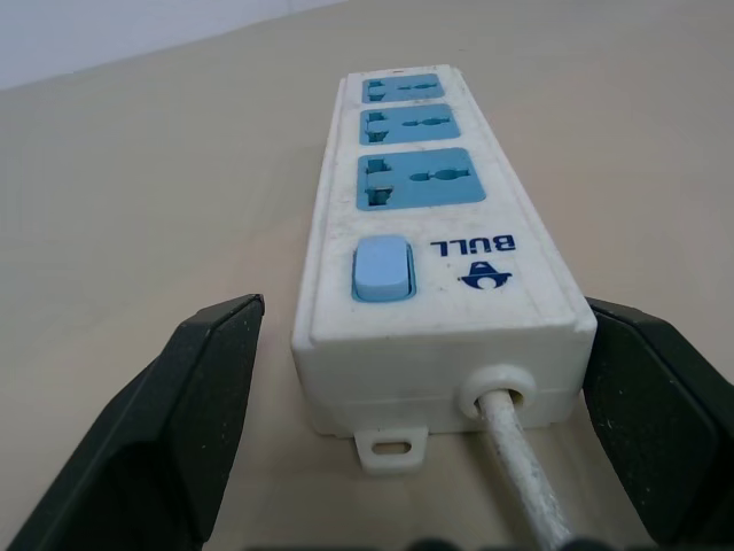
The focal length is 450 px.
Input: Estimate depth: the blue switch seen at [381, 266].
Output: ~0.088 m
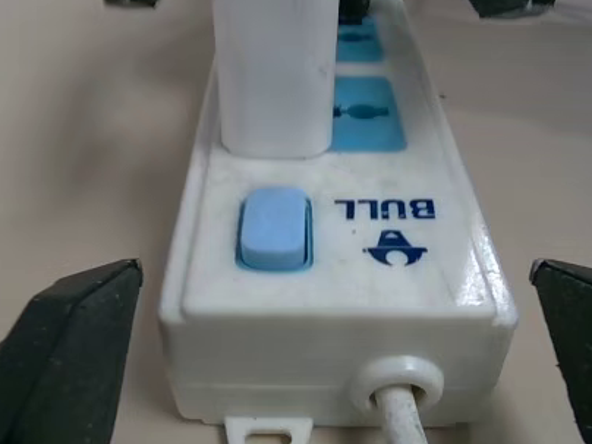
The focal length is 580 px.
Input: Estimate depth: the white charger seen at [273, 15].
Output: ~0.104 m
